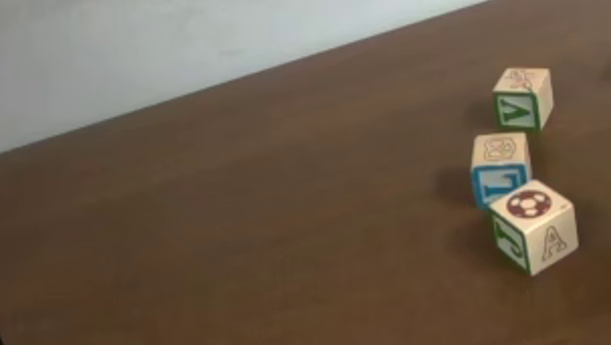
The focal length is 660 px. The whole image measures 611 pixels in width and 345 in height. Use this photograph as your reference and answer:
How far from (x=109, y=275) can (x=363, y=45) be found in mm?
318

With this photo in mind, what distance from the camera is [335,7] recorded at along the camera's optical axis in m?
0.611

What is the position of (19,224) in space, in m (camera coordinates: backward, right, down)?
(-0.528, -0.224, 0.040)

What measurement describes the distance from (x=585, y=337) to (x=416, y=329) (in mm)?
77

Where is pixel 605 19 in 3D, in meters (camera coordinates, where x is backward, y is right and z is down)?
(-0.518, 0.247, -0.126)

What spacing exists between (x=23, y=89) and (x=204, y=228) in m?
0.296

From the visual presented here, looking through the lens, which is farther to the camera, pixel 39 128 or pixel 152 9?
pixel 39 128

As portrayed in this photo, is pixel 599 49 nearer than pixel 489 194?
No

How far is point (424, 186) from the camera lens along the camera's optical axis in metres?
0.411

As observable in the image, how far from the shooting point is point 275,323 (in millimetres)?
356

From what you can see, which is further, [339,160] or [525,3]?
[525,3]

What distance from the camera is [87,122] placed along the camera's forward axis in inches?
25.72

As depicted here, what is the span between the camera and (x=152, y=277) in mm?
419

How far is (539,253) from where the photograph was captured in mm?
318

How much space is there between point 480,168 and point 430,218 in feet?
0.148

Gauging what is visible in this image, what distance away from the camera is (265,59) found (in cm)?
63.3

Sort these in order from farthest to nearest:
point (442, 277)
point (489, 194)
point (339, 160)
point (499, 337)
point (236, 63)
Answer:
point (236, 63)
point (339, 160)
point (489, 194)
point (442, 277)
point (499, 337)

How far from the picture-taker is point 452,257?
35.4 cm

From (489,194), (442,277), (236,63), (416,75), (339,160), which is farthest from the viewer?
(236,63)

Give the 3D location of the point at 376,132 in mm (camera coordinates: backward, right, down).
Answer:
(-483, 53, -30)

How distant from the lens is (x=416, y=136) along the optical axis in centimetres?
46.1

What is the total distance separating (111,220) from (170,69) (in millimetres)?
194

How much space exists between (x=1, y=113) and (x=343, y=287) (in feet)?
1.437
